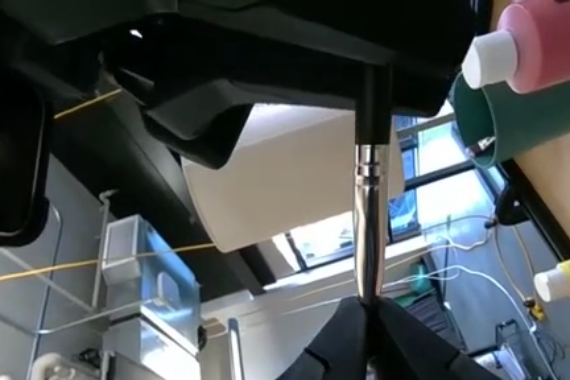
So how long's the silver ferrule? Give it in centimetres. No need to be exact. Answer in JSON. -> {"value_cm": 4}
Where along the depth axis is the silver ferrule, counting from the camera? Give it in centimetres. No need to be exact. Answer in JSON. -> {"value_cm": 9}
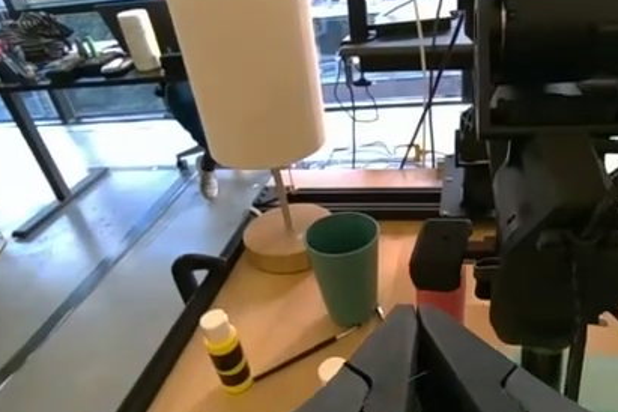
So how long's the green cup? Give it in centimetres. No need to be exact. Answer in JSON. -> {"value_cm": 13}
Where along the depth axis is the white cylinder seen at <239, 3>, counting from the camera? Give it in centimetres. No need to be exact. Answer in JSON. -> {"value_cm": 49}
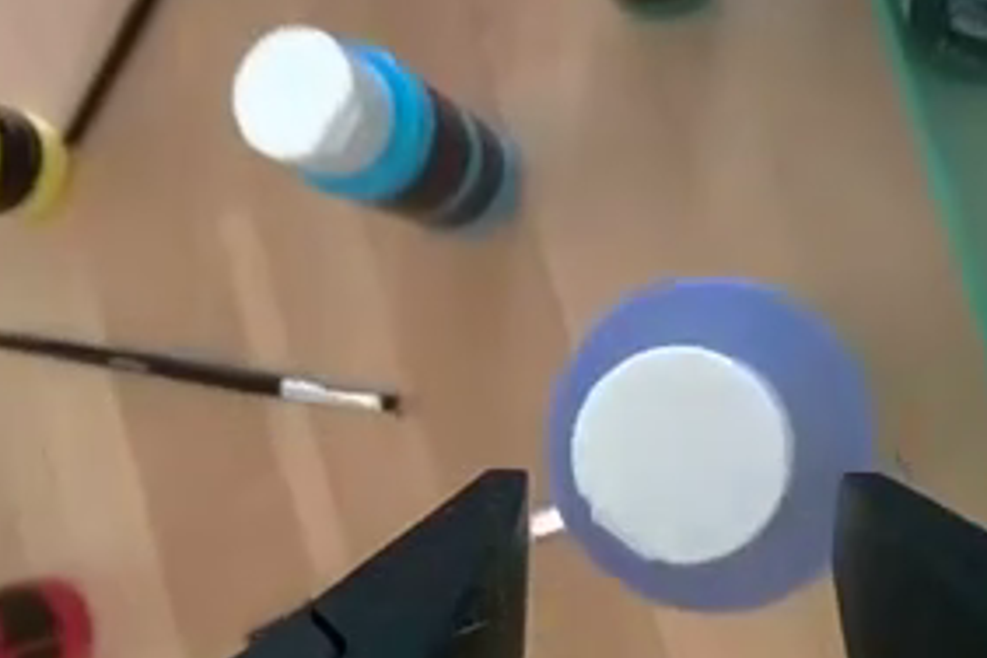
Where along the depth axis is the bottle seen at <341, 117>, counting from the camera? Give it in centimetres. No need to be exact. Answer in JSON. -> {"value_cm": 23}
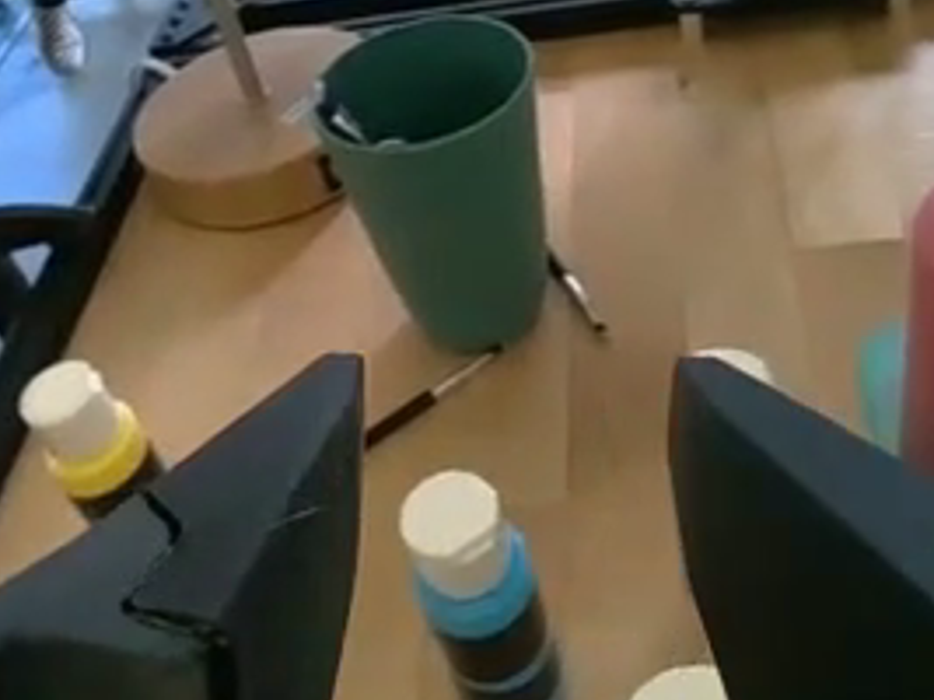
Where along the depth axis is the blue-capped bottle seen at <473, 575>, counting from the camera? Give it in centimetres. No need to be exact. Answer in JSON. -> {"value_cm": 30}
